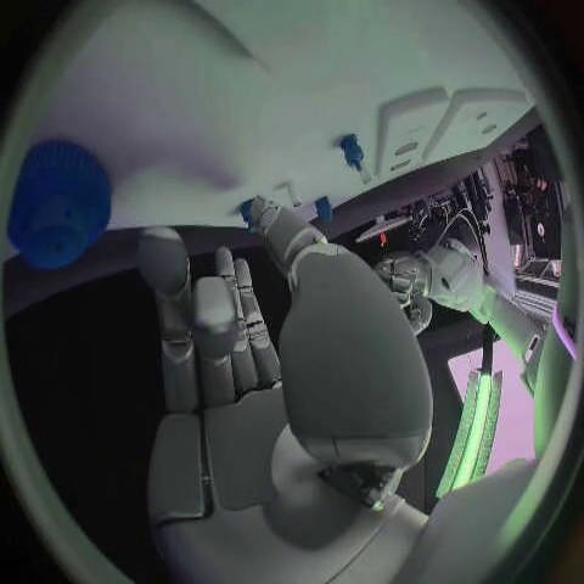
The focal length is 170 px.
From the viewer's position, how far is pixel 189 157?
64 mm

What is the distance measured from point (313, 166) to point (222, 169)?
75mm

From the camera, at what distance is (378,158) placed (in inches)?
4.94

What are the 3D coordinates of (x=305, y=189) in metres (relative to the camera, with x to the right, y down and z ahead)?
(0.019, -0.086, 0.157)

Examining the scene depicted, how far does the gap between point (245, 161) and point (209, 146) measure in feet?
0.088

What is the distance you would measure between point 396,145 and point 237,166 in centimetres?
13.0

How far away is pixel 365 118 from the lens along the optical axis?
0.257 ft

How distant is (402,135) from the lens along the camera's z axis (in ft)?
0.287

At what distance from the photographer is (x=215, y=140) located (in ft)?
0.210

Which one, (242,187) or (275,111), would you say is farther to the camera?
(242,187)

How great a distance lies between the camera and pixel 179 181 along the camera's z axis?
7.6 cm

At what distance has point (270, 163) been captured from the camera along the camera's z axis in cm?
10.0

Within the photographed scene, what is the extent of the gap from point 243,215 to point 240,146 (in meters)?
0.064

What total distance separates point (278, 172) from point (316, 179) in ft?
0.166

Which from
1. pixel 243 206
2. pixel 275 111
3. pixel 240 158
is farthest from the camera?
pixel 243 206

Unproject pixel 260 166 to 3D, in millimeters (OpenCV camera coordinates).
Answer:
(-18, -70, 99)

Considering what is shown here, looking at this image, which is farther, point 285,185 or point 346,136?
point 285,185

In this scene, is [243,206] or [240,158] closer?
[240,158]

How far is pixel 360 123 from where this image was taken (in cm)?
8.2

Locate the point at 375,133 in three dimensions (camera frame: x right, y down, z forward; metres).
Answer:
(0.067, -0.098, 0.092)

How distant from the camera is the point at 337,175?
0.150 metres

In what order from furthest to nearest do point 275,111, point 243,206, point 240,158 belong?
point 243,206 → point 240,158 → point 275,111
